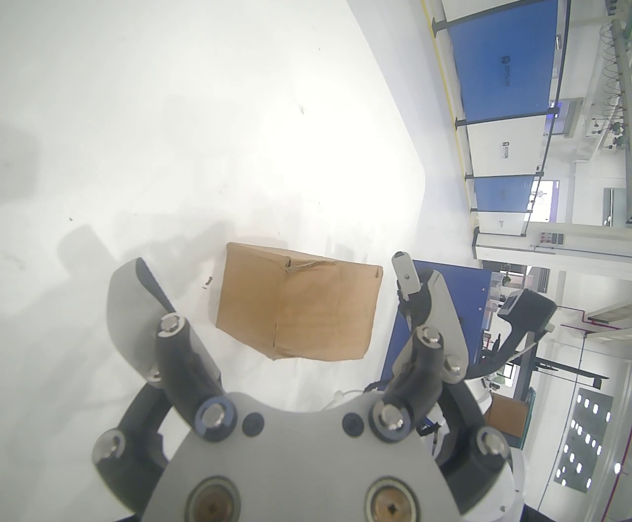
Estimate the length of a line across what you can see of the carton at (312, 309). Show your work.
Physical span ≈ 14.6 cm
Opposite edges: (210, 291), (373, 321)
Span in pixels = √((373 − 210)² + (321 − 291)²) = 166 px
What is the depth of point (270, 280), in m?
0.167
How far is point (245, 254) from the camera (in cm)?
19.1
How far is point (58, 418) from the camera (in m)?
0.136
